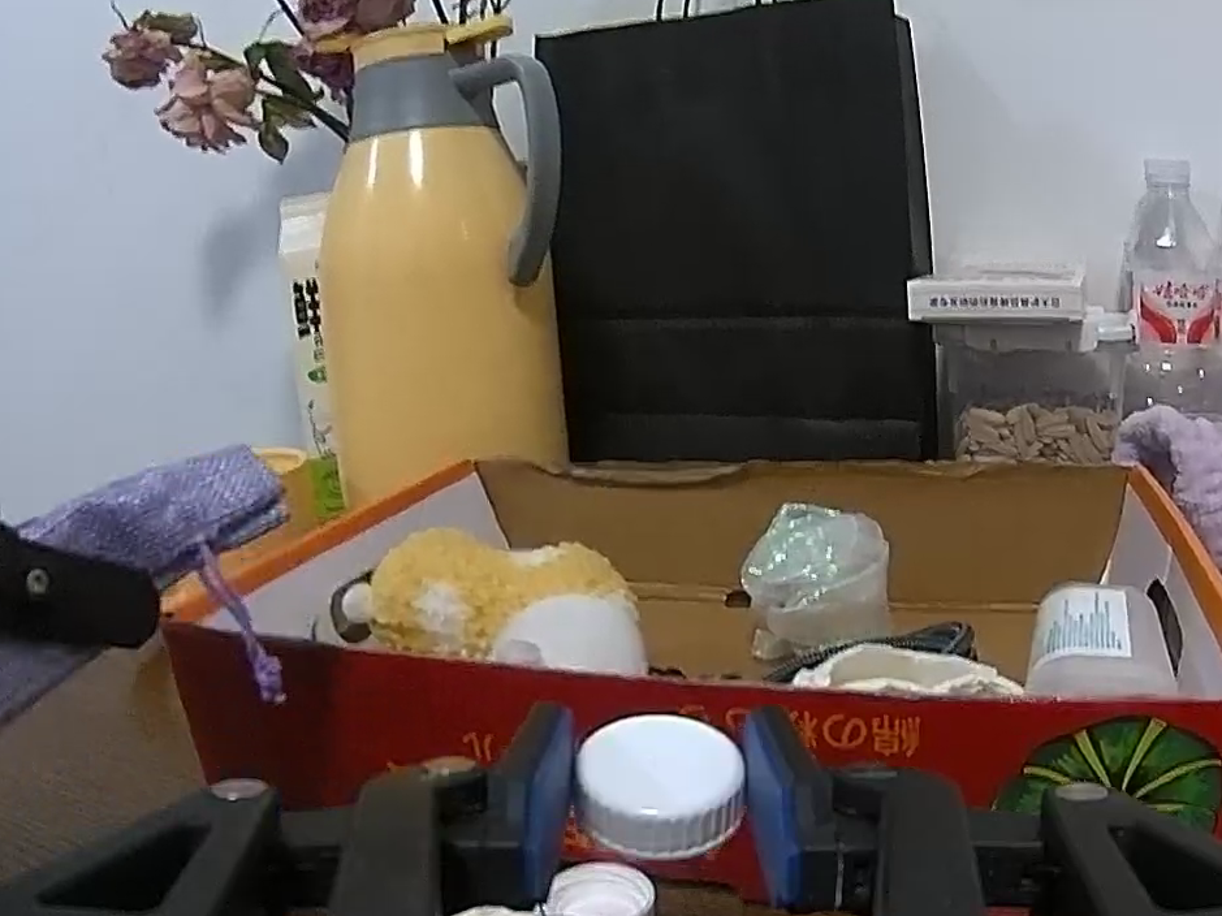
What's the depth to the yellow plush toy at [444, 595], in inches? roughly 13.6 inches
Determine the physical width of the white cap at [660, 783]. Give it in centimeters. roughly 2.1 centimeters
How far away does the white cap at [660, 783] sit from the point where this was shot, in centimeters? roughly 11.9 centimeters
